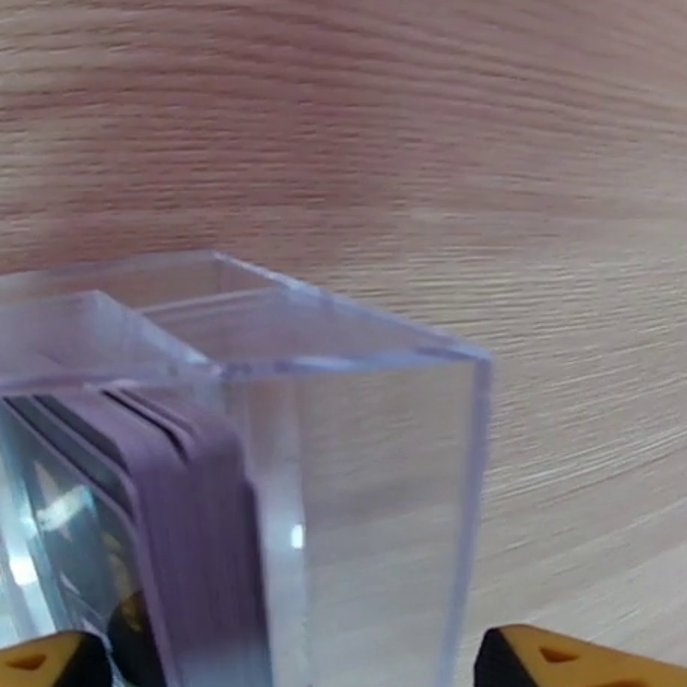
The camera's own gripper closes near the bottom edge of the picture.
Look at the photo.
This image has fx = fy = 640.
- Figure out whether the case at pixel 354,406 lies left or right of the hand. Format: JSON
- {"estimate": "right"}
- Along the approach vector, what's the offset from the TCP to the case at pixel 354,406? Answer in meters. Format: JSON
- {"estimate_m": 0.06}
